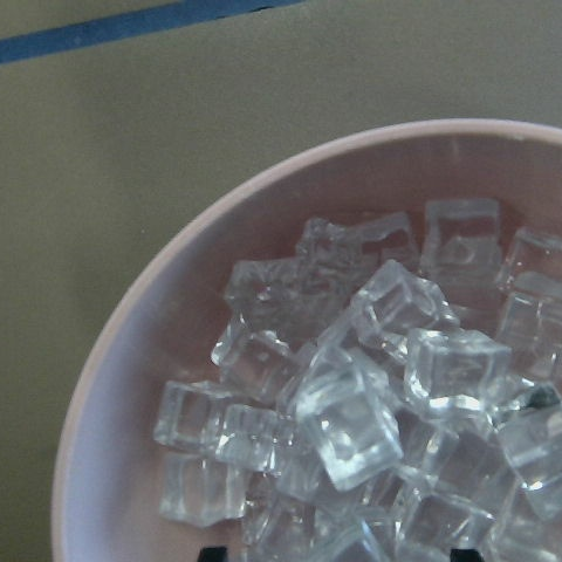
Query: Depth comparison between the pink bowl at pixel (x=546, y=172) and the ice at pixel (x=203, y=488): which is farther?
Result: The ice.
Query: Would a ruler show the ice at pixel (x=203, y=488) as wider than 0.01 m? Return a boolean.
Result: True
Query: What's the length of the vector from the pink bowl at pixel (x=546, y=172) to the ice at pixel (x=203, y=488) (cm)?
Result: 14.5 cm.
